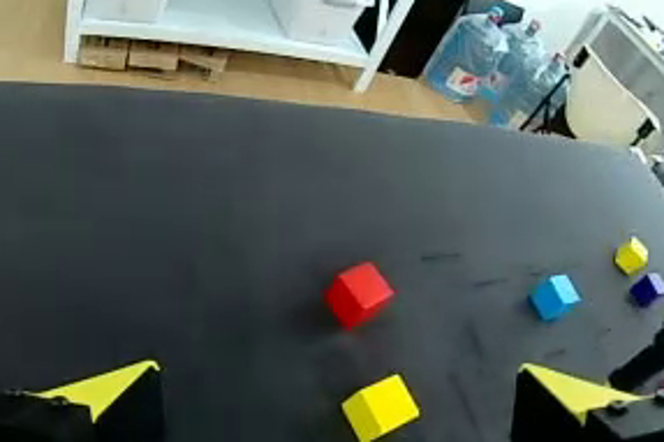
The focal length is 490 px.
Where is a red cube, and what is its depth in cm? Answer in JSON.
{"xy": [357, 292], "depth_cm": 31.8}
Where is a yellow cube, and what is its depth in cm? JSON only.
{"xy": [378, 408], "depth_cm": 26.6}
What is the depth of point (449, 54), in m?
2.131
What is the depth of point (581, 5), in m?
2.475
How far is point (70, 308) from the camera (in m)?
0.258
